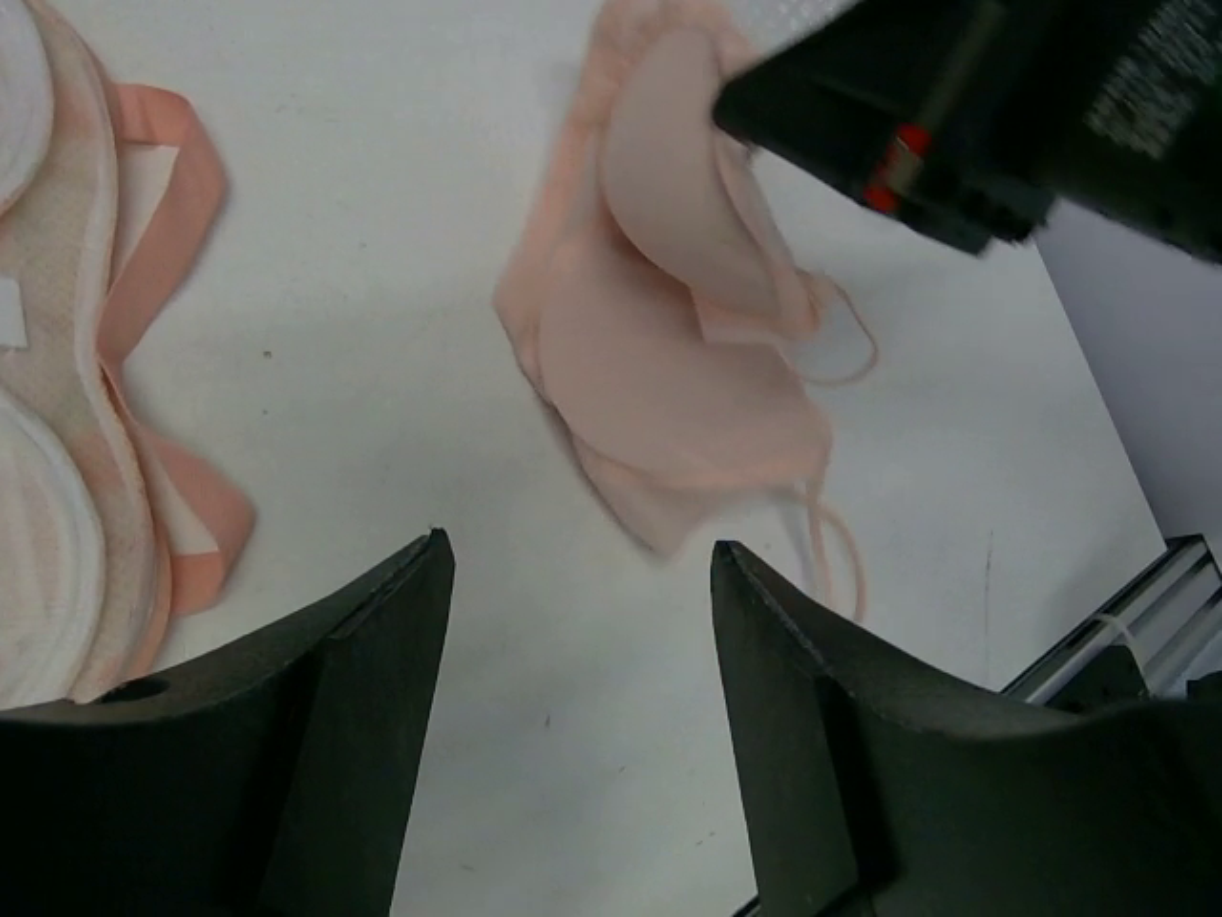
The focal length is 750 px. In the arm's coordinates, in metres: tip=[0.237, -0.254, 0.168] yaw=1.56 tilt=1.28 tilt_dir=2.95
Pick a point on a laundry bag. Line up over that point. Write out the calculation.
Laundry bag: at (56, 480)
Going straight down, the gripper lands at: (377, 633)
Error right in the image ≈ -0.104 m
Error up in the image ≈ 0.034 m
Image right, in the arm's axes = (cos(yaw), sin(yaw)) = (cos(1.56), sin(1.56)) = (0.011, 1.000)
Image up, in the arm's axes = (-sin(yaw), cos(yaw)) = (-1.000, 0.011)
Move = error right × image right + error up × image up = -0.104 × (0.011, 1.000) + 0.034 × (-1.000, 0.011) = (-0.035, -0.104) m
Target = tip + move = (0.237, -0.254) + (-0.035, -0.104) = (0.202, -0.358) m
Distance to move = √((-0.035)² + (-0.104)²) = 0.110 m
Lined up already (within 0.02 m)? 0.110 ≥ 0.02, so no
